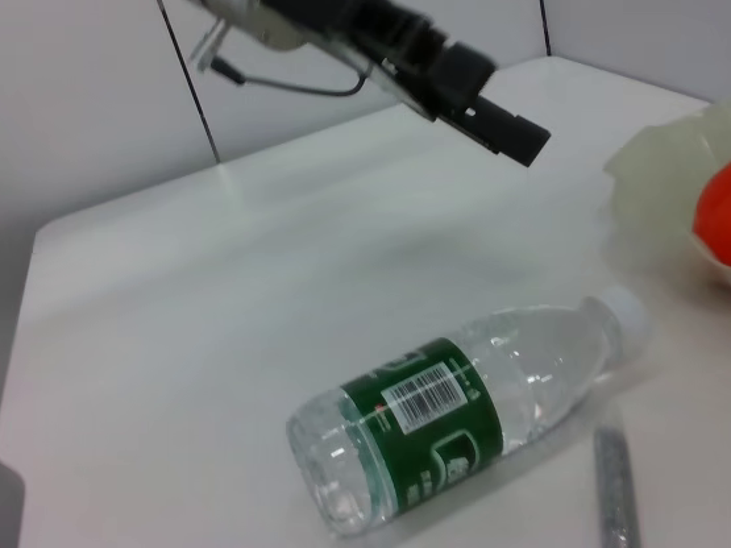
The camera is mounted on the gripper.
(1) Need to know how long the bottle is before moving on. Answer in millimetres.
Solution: 178 mm
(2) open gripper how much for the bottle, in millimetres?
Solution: 57 mm
